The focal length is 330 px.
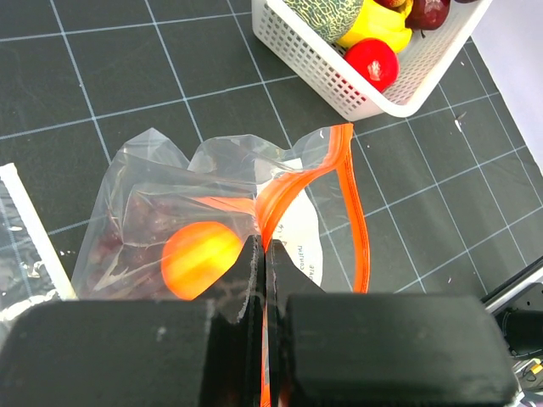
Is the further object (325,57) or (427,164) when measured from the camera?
(427,164)

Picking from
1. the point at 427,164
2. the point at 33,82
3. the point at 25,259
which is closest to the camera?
the point at 25,259

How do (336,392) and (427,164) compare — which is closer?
(336,392)

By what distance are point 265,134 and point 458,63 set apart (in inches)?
16.27

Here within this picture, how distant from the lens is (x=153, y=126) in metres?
0.382

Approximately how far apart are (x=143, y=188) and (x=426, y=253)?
0.383m

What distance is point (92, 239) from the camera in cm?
33.3

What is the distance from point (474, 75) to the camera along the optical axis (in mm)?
598

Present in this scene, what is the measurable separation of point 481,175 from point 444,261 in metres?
0.175

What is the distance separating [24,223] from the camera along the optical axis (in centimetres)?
31.7

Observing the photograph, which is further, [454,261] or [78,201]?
[454,261]

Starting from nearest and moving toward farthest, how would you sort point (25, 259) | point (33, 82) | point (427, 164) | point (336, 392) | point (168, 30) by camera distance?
point (336, 392), point (25, 259), point (33, 82), point (168, 30), point (427, 164)

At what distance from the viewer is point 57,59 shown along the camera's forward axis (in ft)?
1.192

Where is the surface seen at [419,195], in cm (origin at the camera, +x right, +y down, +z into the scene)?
(21.7, -1.4, 48.8)

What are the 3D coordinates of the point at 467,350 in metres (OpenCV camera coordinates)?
(0.021, 0.015, 0.035)

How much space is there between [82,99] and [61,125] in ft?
0.122

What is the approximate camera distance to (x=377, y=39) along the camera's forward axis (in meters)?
0.427

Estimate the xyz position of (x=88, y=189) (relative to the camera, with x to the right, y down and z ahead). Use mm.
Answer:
(-191, -16, 343)

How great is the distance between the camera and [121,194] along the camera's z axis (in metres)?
0.353

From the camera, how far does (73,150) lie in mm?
347

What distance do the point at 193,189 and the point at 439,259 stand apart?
35.4 cm

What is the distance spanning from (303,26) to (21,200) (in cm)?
33.5

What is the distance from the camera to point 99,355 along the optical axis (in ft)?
0.115
